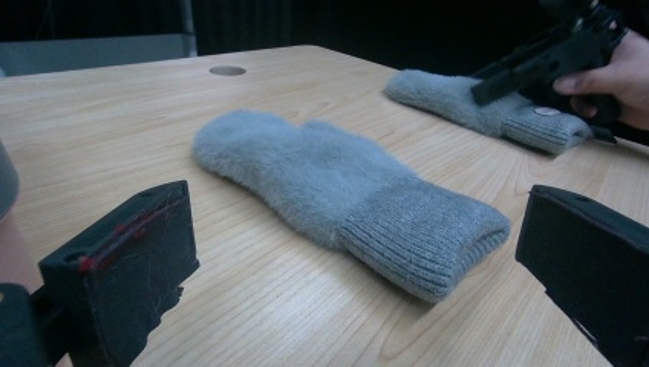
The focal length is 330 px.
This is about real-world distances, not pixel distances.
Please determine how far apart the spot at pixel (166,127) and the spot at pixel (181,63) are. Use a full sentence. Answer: The Euclidean distance from the spot at pixel (166,127) to the spot at pixel (181,63) measures 22.8 centimetres.
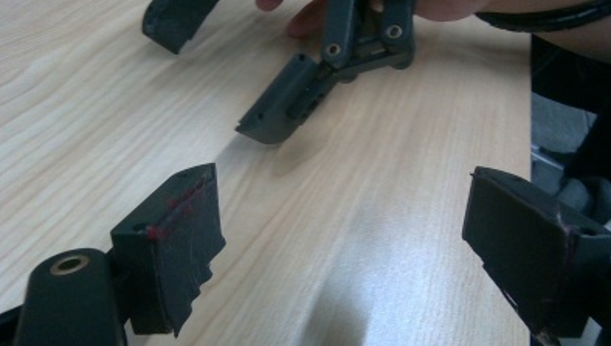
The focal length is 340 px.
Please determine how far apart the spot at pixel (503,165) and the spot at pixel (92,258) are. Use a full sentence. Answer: The Euclidean distance from the spot at pixel (503,165) to the spot at pixel (92,258) measures 20.5 centimetres.
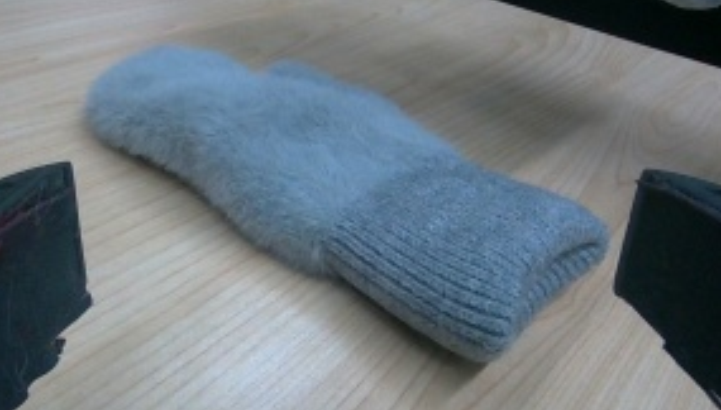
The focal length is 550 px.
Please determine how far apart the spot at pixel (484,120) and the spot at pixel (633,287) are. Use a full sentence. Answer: The Euclidean distance from the spot at pixel (484,120) to the spot at pixel (633,287) measures 22.8 centimetres.
